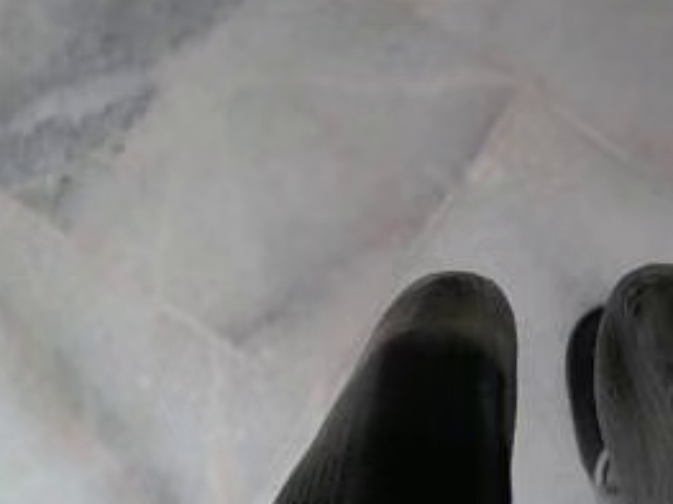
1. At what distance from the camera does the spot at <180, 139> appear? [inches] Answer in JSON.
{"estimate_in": 28.6}
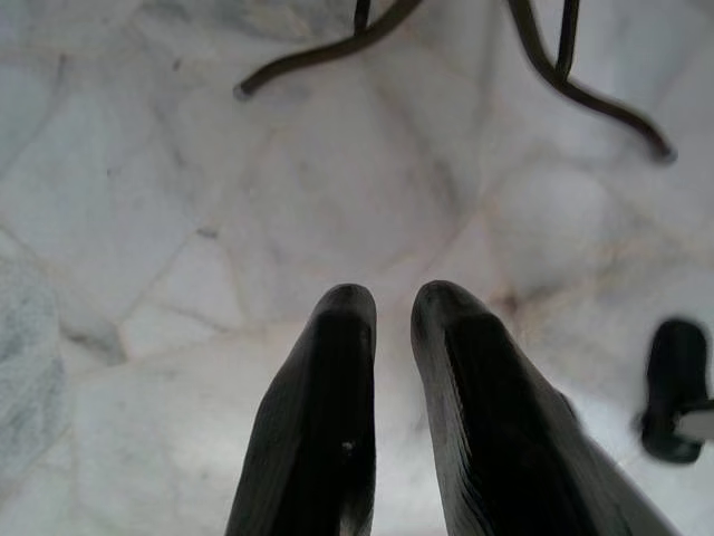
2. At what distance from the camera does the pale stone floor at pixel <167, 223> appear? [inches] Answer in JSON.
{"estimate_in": 28.2}
